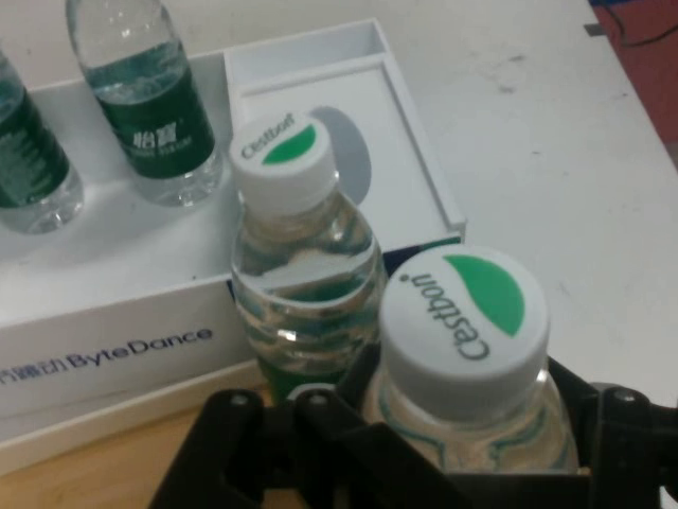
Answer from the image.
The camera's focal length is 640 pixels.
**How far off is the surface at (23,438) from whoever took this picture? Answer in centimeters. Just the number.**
32.8

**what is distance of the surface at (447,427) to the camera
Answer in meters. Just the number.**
0.140

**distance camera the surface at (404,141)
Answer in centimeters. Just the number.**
36.9

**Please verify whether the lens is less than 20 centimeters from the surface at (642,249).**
Nope

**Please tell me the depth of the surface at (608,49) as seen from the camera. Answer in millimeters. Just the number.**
516

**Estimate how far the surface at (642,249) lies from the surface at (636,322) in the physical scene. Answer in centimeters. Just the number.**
5.4

